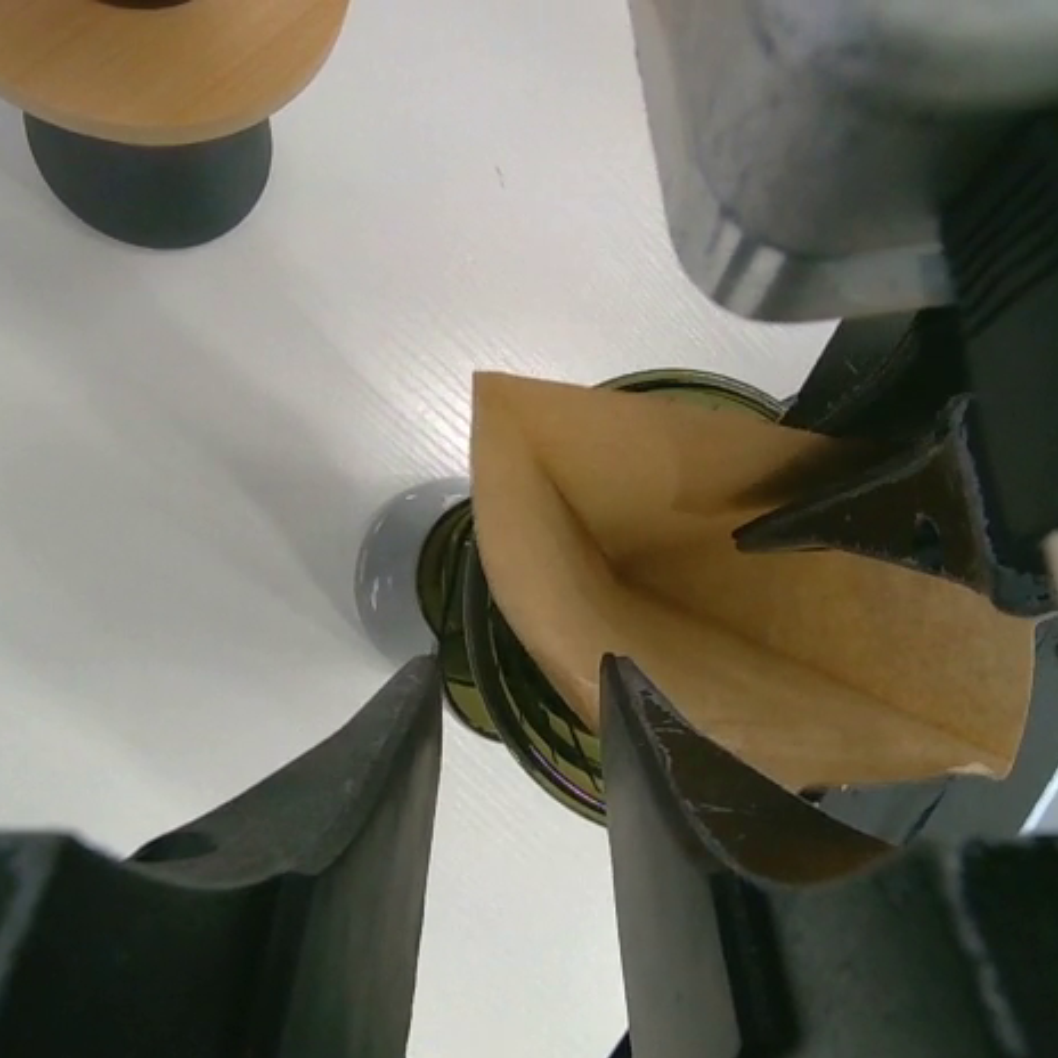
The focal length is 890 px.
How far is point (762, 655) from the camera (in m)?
0.20
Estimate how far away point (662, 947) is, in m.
0.08
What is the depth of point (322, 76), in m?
0.38
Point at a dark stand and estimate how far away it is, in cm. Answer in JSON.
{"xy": [183, 194], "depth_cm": 33.3}
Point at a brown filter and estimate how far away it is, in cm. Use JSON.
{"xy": [835, 666], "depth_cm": 19.6}
